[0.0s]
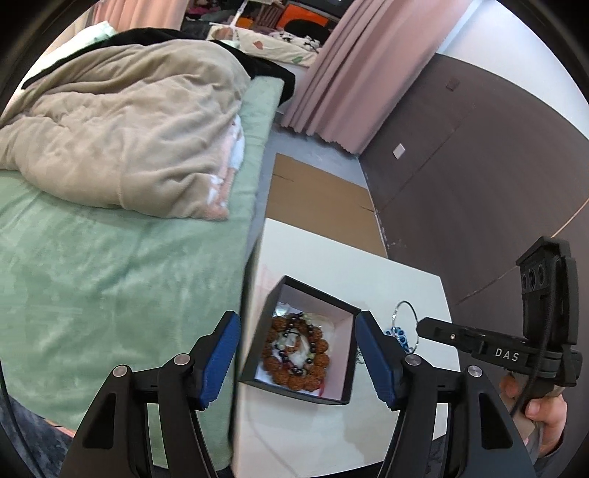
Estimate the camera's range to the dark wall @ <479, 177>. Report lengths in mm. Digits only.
684
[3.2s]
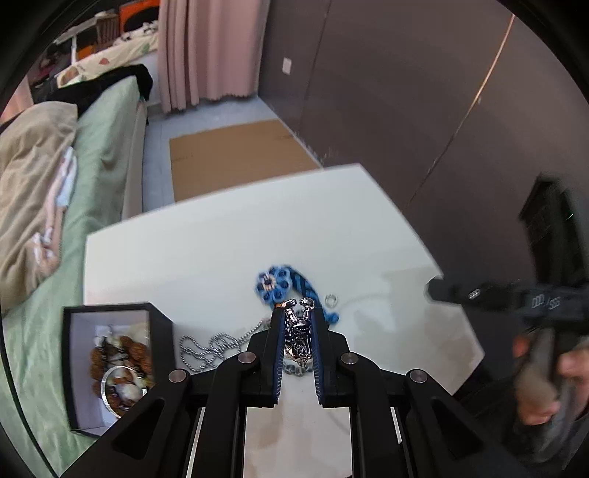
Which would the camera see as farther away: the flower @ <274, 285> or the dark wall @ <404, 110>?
dark wall
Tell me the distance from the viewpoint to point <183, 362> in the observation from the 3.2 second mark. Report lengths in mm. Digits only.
174
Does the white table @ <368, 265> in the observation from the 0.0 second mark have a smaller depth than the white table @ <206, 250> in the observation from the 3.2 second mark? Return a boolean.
False
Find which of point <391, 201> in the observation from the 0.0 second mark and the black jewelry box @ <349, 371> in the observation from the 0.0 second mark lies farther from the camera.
point <391, 201> in the observation from the 0.0 second mark
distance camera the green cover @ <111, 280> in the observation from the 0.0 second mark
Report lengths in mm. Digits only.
201
